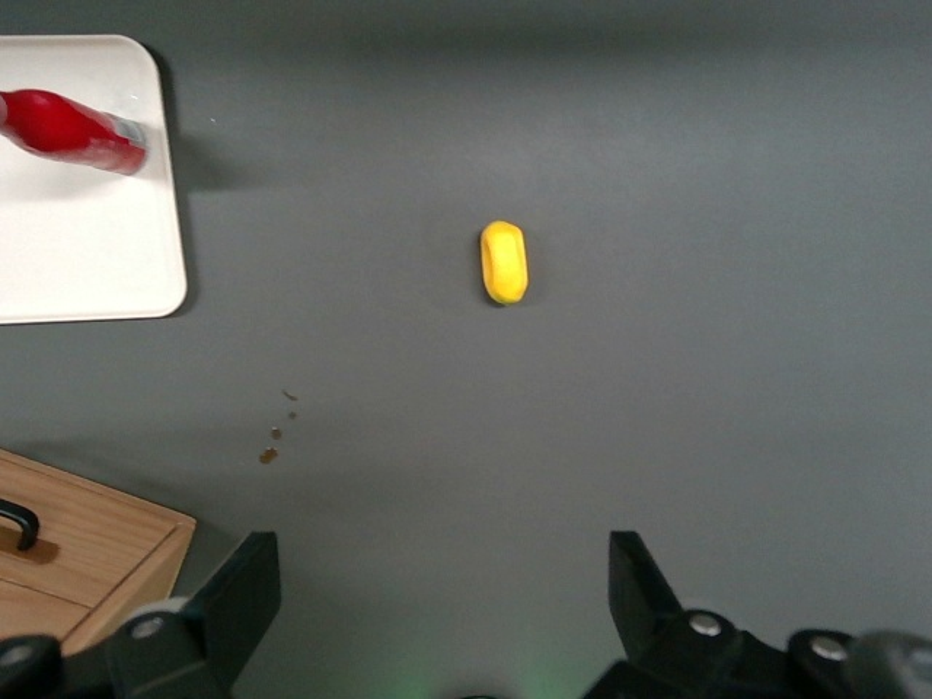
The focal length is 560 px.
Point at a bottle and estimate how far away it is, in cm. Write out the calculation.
Position in the image: (53, 127)
Opposite edges: (63, 160), (78, 104)
Apparent size = √((78 - 63)² + (160 - 104)²) = 58 px
True size ≈ 4.7 cm
Depth = focal length × true size / apparent size = 560 × 4.7 / 58 = 45.4 cm
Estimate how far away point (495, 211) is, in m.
0.58
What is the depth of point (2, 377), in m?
0.58
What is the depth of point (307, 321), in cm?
59.1
